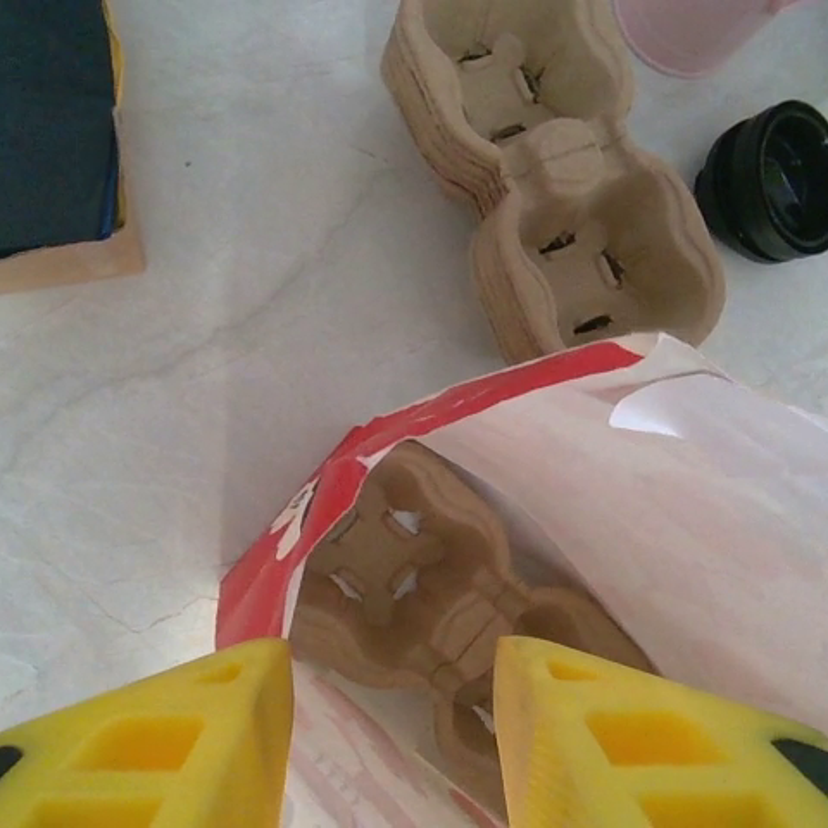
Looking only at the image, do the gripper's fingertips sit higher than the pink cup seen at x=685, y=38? No
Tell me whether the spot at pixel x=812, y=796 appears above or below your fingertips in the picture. Below
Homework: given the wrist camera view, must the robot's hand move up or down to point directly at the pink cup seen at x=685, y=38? Up
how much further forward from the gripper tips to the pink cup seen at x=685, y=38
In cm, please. 39.3 cm
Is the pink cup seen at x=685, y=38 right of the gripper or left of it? Right
